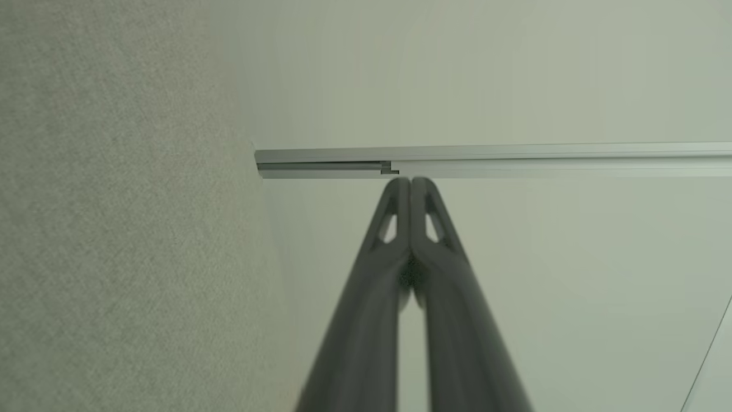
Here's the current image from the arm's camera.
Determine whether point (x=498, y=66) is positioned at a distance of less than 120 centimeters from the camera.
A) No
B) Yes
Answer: B
